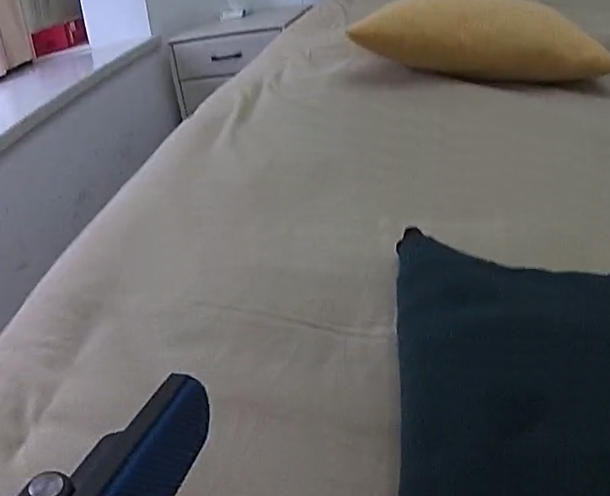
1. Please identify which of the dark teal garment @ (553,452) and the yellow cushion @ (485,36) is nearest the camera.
dark teal garment
